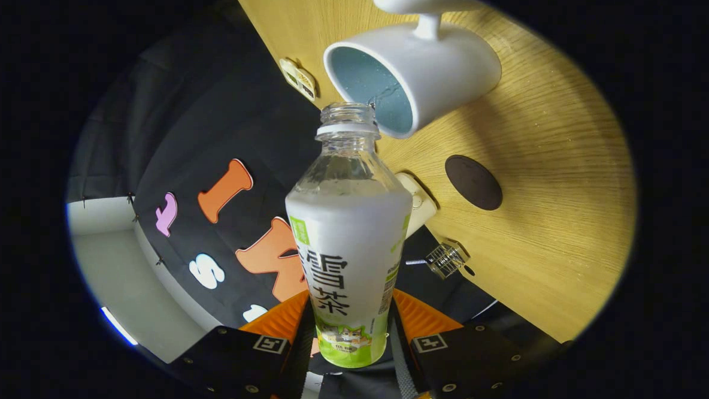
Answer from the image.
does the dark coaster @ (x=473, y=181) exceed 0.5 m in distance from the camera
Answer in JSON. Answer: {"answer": false}
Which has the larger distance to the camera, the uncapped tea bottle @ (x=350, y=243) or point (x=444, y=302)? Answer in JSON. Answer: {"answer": "point (x=444, y=302)"}
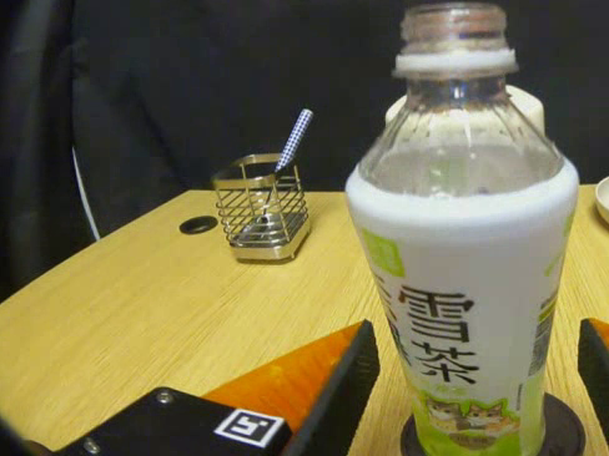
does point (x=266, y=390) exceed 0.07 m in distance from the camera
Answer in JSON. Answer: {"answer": true}
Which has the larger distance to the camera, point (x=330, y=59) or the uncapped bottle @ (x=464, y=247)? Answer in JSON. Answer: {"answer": "point (x=330, y=59)"}
